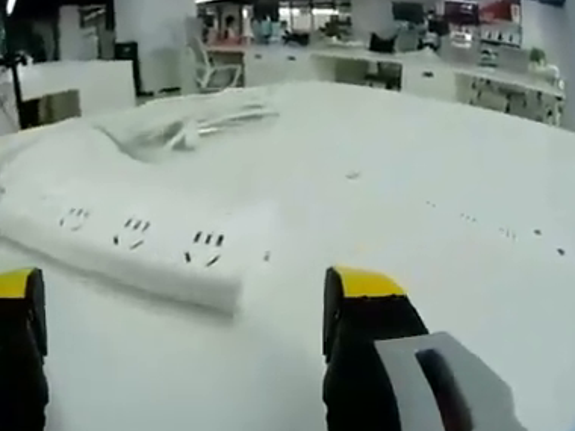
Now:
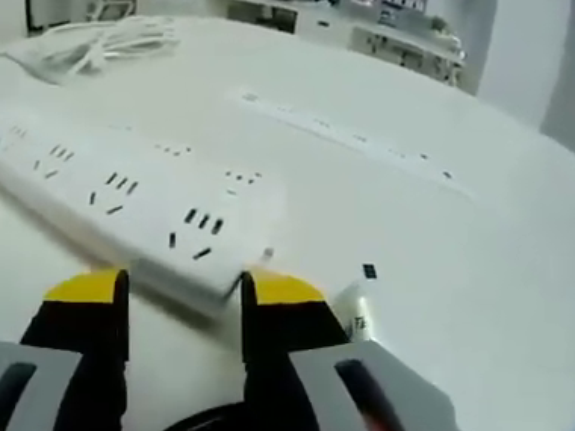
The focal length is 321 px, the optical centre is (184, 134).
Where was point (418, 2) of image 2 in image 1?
[514, 34]
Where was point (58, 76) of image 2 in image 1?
[151, 153]
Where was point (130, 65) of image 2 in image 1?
[227, 141]
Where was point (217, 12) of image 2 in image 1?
[323, 74]
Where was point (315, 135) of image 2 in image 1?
[420, 218]
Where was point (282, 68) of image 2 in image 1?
[387, 135]
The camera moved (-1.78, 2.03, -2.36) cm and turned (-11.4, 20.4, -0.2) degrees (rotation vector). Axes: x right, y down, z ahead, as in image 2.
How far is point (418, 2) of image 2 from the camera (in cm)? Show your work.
In image 1: (514, 34)
Lens distortion: too large to triangulate
Depth ≈ 342.4 cm
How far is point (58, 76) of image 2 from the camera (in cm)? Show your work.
In image 1: (151, 153)
Lens distortion: too large to triangulate
Depth ≈ 36.3 cm
